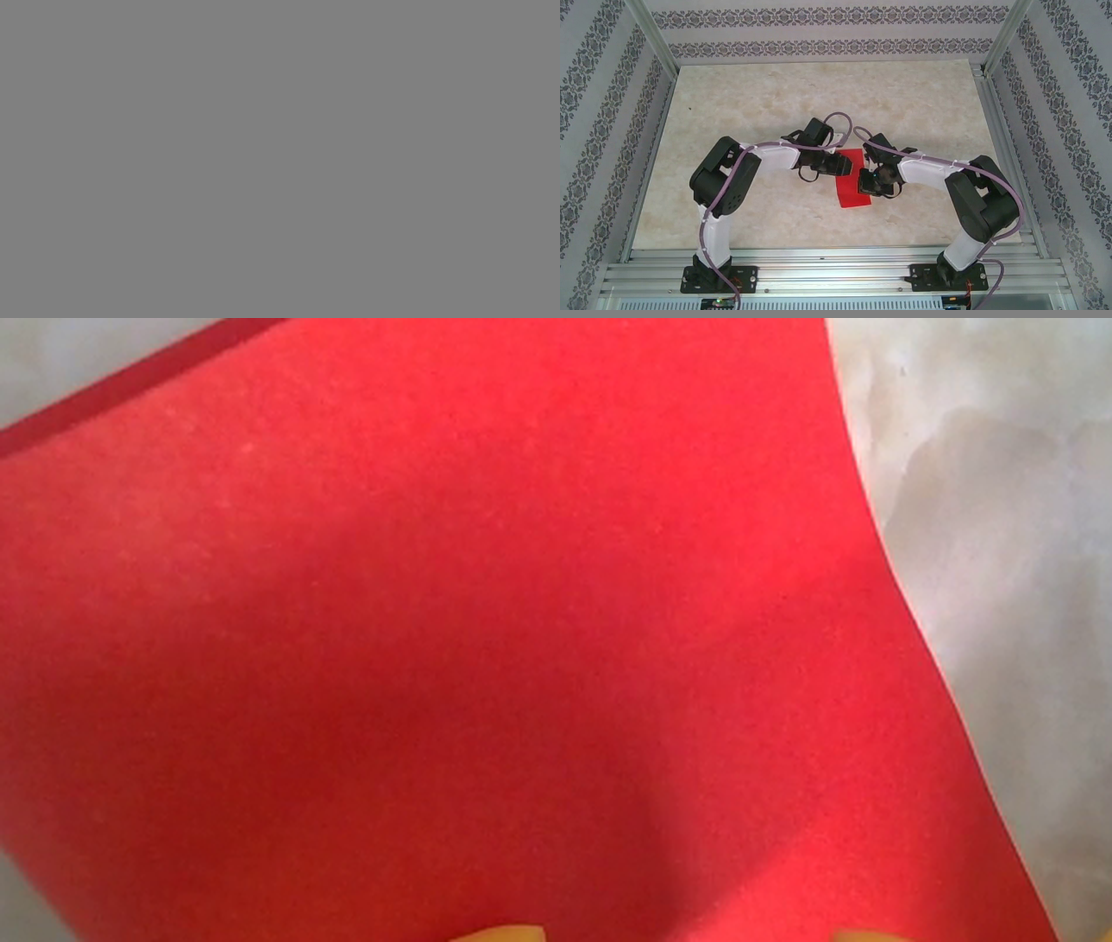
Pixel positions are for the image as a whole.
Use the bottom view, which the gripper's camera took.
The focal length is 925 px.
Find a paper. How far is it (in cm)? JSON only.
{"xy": [462, 655], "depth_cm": 8.9}
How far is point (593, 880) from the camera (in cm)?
9.9
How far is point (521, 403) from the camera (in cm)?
9.1
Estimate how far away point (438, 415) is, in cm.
8.7
